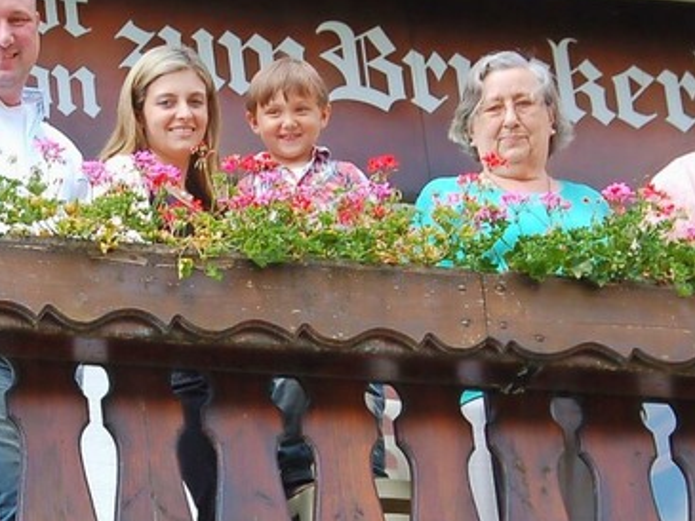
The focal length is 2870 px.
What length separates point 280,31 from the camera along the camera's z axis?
7918 millimetres

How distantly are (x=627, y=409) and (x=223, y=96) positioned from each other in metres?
2.58

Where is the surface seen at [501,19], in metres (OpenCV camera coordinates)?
(0.44, -0.68, 8.14)

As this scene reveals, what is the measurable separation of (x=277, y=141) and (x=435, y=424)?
1182 millimetres

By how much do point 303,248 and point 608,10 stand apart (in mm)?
3174

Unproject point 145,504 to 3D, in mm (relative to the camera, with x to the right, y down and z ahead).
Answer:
(-362, 439, 5161)

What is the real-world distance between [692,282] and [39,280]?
1.27 m

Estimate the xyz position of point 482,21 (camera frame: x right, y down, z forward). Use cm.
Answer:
(38, -68, 813)

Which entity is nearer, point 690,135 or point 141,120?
point 141,120

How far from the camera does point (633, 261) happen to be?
5462mm

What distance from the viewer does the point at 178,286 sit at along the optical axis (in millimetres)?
5189

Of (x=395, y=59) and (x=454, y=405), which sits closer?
(x=454, y=405)

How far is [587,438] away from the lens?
5.45m

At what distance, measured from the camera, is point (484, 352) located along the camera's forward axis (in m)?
5.31

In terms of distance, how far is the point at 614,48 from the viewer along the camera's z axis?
823 centimetres

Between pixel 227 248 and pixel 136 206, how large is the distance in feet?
0.62

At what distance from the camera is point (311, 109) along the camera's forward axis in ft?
20.9

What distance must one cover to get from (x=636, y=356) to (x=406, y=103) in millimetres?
2693

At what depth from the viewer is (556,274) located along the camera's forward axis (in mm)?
5404

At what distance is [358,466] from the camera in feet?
17.4

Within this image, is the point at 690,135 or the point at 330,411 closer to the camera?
the point at 330,411
